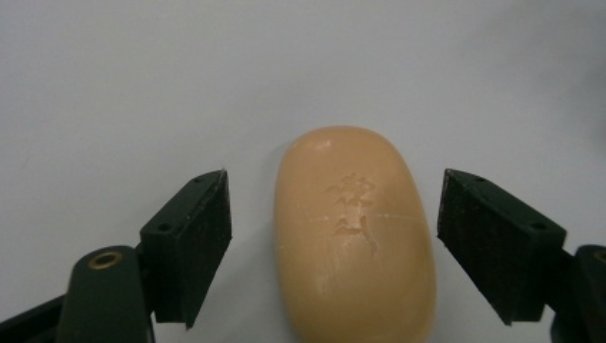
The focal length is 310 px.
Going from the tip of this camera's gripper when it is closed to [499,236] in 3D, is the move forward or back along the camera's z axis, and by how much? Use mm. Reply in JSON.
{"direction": "back", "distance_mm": 40}

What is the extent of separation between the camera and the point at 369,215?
107 millimetres

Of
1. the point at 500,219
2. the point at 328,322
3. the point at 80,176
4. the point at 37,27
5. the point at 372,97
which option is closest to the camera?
the point at 500,219

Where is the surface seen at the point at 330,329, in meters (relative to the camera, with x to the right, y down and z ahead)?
(0.008, 0.048, 0.094)

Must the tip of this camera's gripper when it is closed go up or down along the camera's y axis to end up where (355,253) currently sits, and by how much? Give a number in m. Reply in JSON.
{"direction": "down", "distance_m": 0.019}

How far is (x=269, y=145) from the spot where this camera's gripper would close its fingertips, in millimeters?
51

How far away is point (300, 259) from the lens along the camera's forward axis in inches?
4.03

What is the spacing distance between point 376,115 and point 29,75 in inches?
7.61

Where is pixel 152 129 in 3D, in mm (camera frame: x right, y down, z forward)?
(-76, -21, 155)

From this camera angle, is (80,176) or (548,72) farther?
(548,72)

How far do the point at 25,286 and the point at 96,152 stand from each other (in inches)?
2.43

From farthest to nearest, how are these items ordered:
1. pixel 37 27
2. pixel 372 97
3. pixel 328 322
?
pixel 37 27, pixel 372 97, pixel 328 322

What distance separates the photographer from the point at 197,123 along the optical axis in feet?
0.517

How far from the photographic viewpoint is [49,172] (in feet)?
0.465

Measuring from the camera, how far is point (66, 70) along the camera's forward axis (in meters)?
0.174

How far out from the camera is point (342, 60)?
18.3 cm

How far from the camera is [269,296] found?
11.7 centimetres

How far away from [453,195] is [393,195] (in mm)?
24

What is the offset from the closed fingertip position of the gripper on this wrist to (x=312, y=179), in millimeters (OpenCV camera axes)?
(-6, -5, 4)

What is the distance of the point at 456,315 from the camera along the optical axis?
0.115 meters

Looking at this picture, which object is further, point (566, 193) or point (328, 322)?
point (566, 193)

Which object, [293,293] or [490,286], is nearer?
[490,286]

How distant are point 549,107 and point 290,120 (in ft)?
0.464

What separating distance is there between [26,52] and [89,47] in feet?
0.114

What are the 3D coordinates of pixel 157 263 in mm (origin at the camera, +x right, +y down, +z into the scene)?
(-31, 20, 66)

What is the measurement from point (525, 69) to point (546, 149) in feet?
0.193

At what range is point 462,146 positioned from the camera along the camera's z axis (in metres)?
0.154
